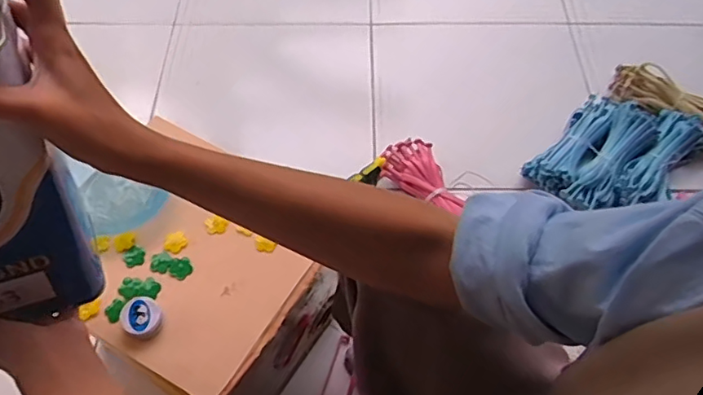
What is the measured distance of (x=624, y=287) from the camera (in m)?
0.253

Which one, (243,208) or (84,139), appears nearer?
(84,139)

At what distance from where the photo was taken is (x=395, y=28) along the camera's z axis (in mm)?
1115

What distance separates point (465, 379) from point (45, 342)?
11.96 inches

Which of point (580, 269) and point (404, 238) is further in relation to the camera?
point (404, 238)

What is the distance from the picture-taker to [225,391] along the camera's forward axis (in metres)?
0.498

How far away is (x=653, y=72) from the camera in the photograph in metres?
0.931

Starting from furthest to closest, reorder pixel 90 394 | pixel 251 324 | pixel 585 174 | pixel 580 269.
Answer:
pixel 585 174 > pixel 251 324 > pixel 90 394 > pixel 580 269

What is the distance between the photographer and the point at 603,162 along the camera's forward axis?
2.830 feet

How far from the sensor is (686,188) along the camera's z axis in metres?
0.890

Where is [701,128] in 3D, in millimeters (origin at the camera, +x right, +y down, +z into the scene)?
(552, -109, 883)

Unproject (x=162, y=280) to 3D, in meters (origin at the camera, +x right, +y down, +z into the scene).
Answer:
(-0.192, 0.084, 0.559)

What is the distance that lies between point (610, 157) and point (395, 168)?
0.332 m

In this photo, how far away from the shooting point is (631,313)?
0.826 feet

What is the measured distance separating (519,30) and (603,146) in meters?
0.324

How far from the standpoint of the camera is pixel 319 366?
76.5 cm

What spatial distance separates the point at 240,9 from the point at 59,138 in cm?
94.1

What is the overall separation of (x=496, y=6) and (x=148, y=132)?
4.152ft

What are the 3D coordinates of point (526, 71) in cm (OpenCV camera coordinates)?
(36.6, -26.4, 116.9)

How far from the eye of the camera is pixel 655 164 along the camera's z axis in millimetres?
842

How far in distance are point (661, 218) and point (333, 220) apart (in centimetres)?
18.5

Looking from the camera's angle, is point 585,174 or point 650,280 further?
point 585,174

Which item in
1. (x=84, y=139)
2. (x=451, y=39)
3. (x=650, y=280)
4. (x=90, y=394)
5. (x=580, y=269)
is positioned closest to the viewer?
(x=650, y=280)
